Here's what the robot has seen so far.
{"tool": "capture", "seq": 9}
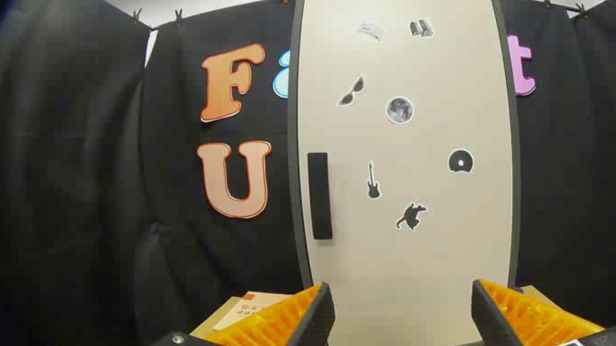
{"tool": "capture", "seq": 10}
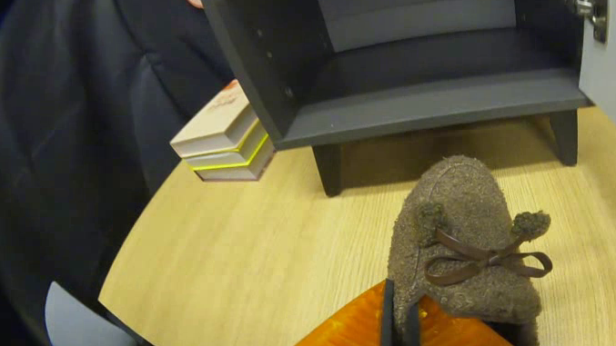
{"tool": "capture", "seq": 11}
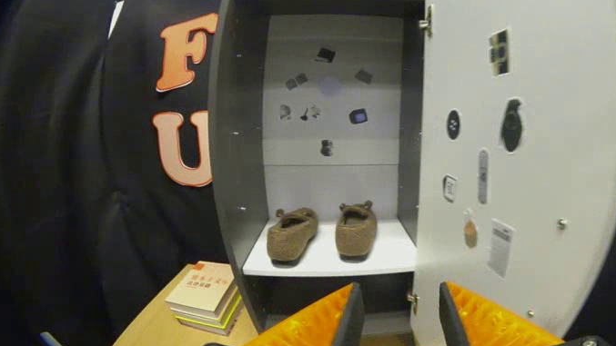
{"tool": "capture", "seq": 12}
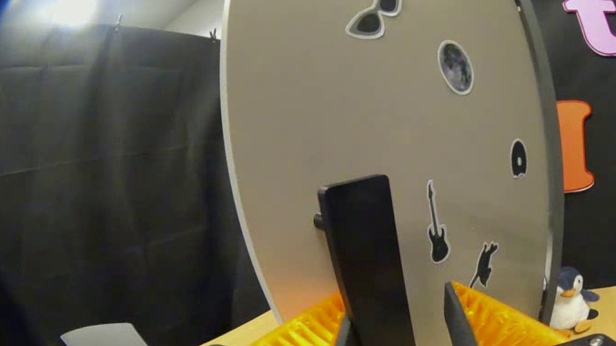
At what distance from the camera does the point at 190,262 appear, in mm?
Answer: 964 mm.
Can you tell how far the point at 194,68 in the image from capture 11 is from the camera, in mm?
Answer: 859 mm.
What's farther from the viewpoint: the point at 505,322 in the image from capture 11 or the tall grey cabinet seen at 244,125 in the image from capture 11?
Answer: The tall grey cabinet seen at 244,125 in the image from capture 11.
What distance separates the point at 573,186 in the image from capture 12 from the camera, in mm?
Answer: 488 mm.
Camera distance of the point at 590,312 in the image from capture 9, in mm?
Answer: 660 mm.
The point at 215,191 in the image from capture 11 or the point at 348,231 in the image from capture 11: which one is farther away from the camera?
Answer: The point at 348,231 in the image from capture 11.
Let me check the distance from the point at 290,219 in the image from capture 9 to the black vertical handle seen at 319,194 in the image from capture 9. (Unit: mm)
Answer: 547 mm.
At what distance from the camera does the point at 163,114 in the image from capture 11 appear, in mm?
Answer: 908 mm.
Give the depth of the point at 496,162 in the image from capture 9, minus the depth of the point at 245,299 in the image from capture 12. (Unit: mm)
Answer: -654 mm.
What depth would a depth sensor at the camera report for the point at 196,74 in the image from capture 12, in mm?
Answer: 1124 mm.
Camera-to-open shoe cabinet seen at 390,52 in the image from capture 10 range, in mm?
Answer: 374 mm.
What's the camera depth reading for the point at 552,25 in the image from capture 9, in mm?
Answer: 751 mm.
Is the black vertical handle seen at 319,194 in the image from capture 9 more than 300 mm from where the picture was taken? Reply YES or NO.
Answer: YES.
